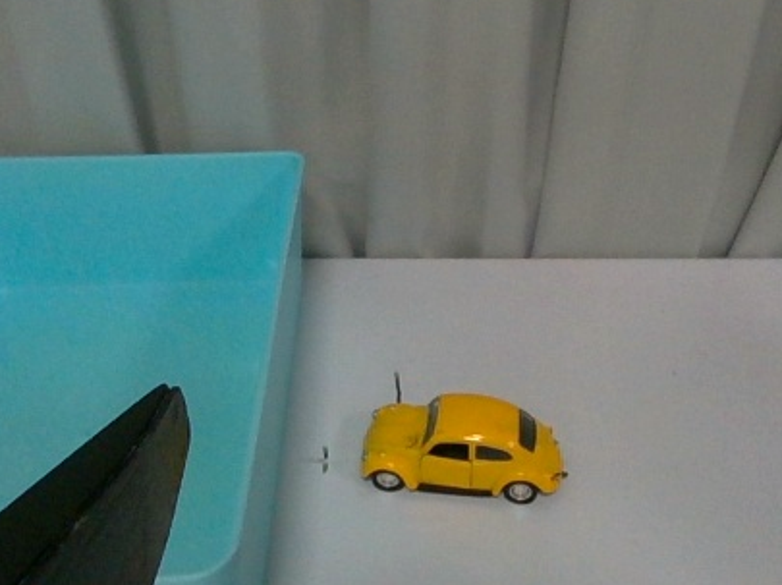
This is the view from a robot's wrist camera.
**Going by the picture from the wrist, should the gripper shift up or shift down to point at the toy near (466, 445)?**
Move down in the image.

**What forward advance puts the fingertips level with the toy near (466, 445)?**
About 20.4 cm along the axis.

